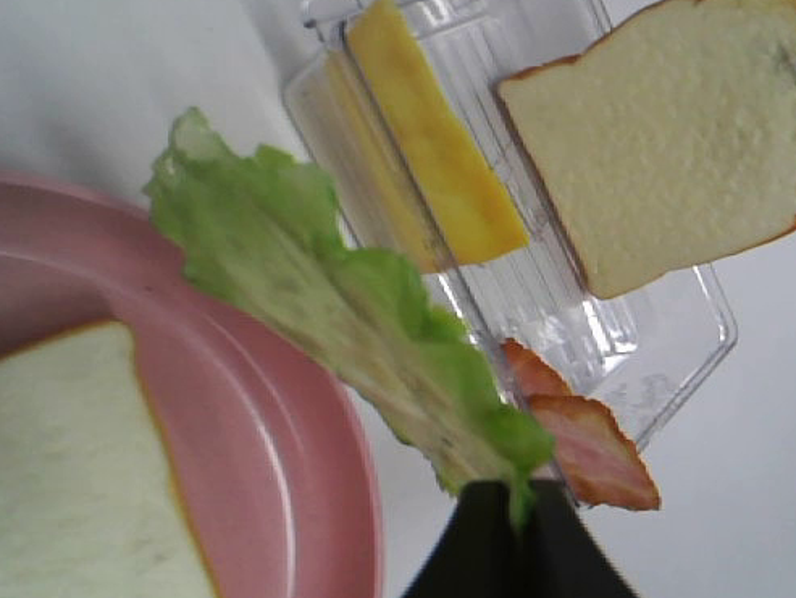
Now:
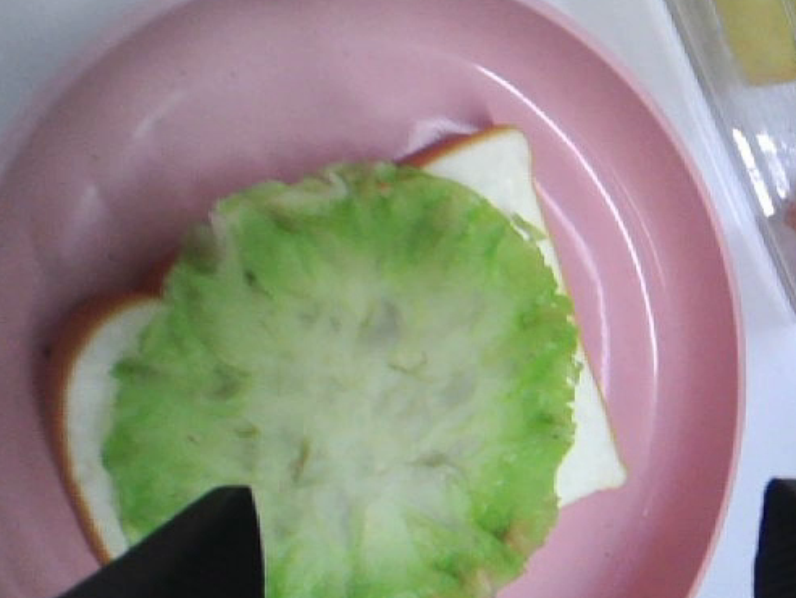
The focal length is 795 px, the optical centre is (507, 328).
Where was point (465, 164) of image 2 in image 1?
[43, 352]
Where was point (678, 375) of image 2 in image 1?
[323, 556]
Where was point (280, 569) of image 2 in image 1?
out of view
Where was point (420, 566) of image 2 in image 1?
out of view
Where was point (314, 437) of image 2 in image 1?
out of view
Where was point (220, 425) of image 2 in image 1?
out of view
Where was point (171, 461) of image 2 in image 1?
out of view
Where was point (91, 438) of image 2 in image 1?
out of view
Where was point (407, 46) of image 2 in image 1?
out of view
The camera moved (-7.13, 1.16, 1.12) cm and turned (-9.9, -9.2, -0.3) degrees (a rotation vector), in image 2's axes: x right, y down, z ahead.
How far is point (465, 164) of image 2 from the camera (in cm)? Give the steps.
Same point in image 1: (43, 352)
Lens distortion: small
With the camera's turn undone = (43, 352) rotated by (9.9, 9.2, 0.3) degrees = (198, 215)
Parallax in x = 198 - 465 = -267 px
Pixels from centre = 198 - 507 = -309 px
Depth = (focal length * move right - pixels from centre * move ahead) / parallax = (795 * (-7.13) - (-309) * 1.12) / (-267) = (-5668.35 - (-346.08)) / (-267) = -5322.27 / (-267) = 19.9 cm
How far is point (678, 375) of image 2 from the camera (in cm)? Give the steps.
Same point in image 1: (323, 556)
Lens distortion: small
With the camera's turn undone = (323, 556) rotated by (9.9, 9.2, 0.3) degrees = (457, 409)
Parallax in x = 457 - 678 = -221 px
Pixels from centre = 457 - 507 = -50 px
Depth = (focal length * move right - pixels from centre * move ahead) / parallax = (795 * (-7.13) - (-50) * 1.12) / (-221) = (-5668.35 - (-56)) / (-221) = -5612.35 / (-221) = 25.4 cm
